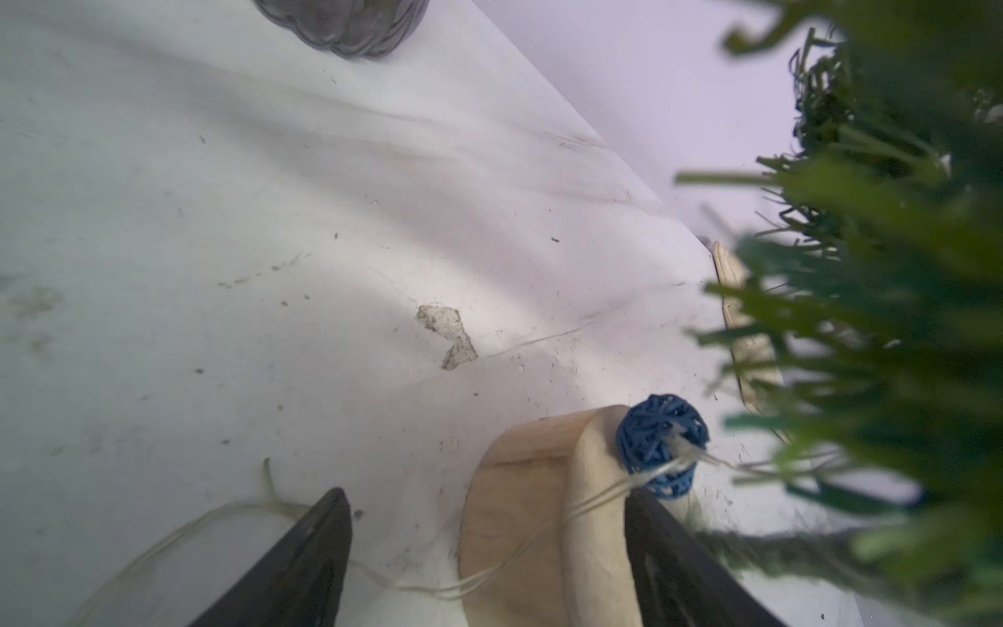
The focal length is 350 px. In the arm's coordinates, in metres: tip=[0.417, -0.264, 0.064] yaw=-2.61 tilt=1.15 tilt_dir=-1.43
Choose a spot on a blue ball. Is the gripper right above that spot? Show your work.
Blue ball: pixel (662, 444)
Going straight down, the gripper lands at: (416, 513)
Error right in the image ≈ 0.043 m
Error up in the image ≈ 0.016 m
Image right, in the arm's axes = (cos(yaw), sin(yaw)) = (cos(-2.61), sin(-2.61)) = (-0.862, -0.507)
Image up, in the arm's axes = (-sin(yaw), cos(yaw)) = (0.507, -0.862)
Move = error right · image right + error up · image up = 0.043 · (-0.862, -0.507) + 0.016 · (0.507, -0.862) = (-0.029, -0.036) m
Goal = tip + move = (0.417, -0.264) + (-0.029, -0.036) = (0.388, -0.300) m
Distance to move = √((-0.029)² + (-0.036)²) = 0.046 m
Lined up (within 0.02 m)? 0.046 ≥ 0.02, so no
